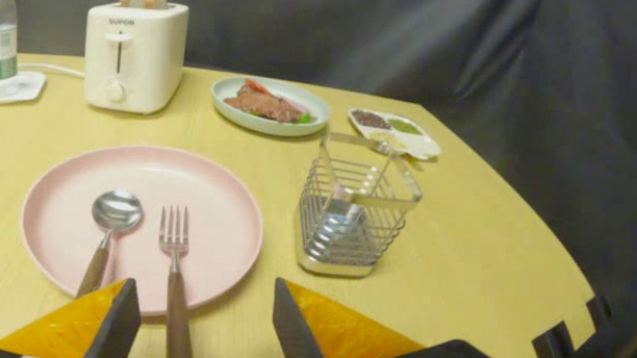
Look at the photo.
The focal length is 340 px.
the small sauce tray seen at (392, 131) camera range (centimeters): 62.6
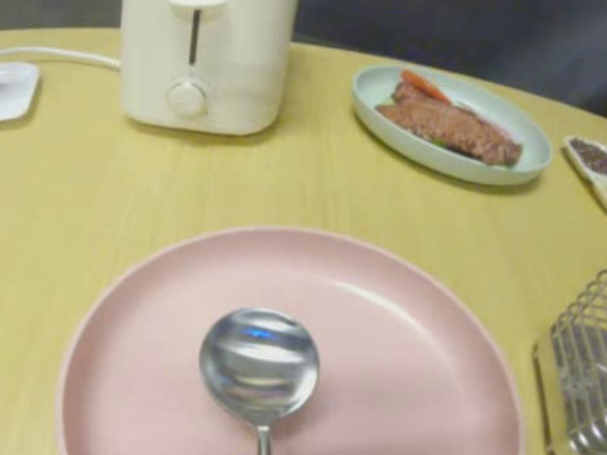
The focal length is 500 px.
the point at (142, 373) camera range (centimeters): 20.4
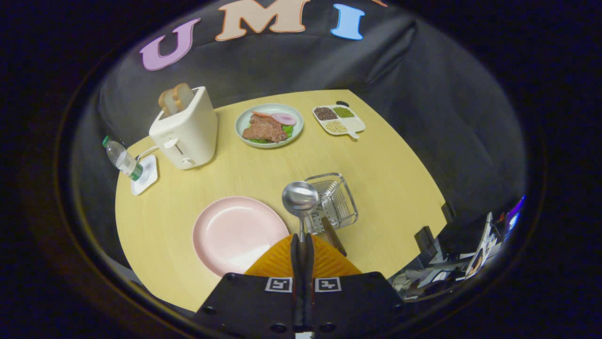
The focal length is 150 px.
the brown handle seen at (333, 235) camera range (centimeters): 20.6
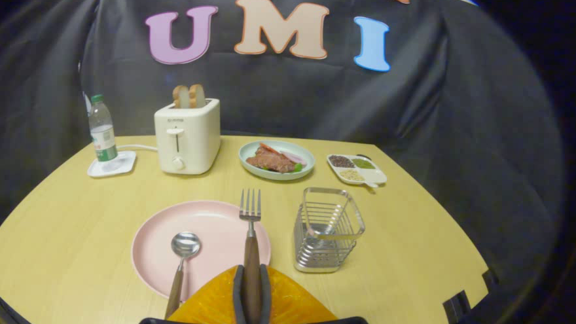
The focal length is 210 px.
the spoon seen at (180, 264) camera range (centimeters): 22.3
